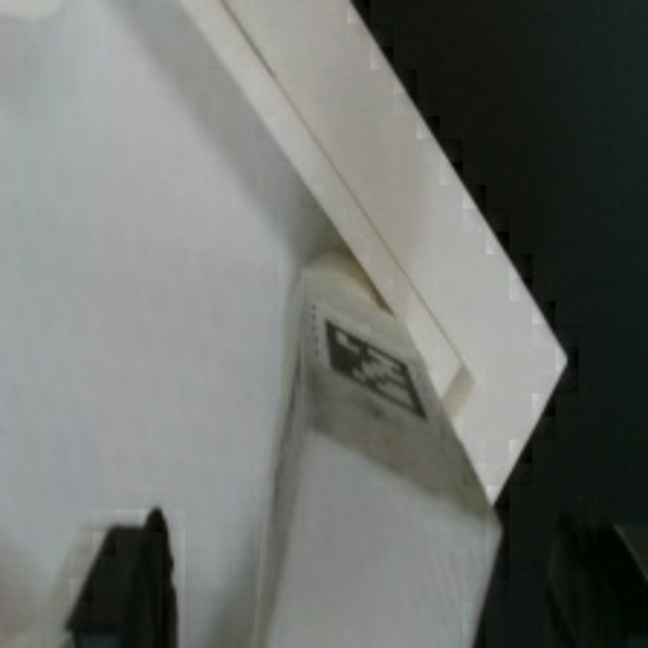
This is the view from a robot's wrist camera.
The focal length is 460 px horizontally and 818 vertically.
The camera depth at the leg at [377, 435] is 74 millimetres.
The spot at pixel [623, 490] has a depth from the camera of 175 millimetres.
Relative to the camera, the spot at pixel [458, 331] sits at a depth of 133 millimetres.
Measured from the camera, the spot at pixel [522, 137] is 152 millimetres away.
The z-distance from the camera to the spot at pixel [122, 475] is 159 millimetres.
Of the spot at pixel [507, 449] and the spot at pixel [316, 59], the one nearer the lens is the spot at pixel [316, 59].
In the real scene, the spot at pixel [360, 389] and the leg at [377, 435] are separated by 12 millimetres, point to point.
The distance from the camera to the spot at pixel [360, 389] is 85 millimetres.
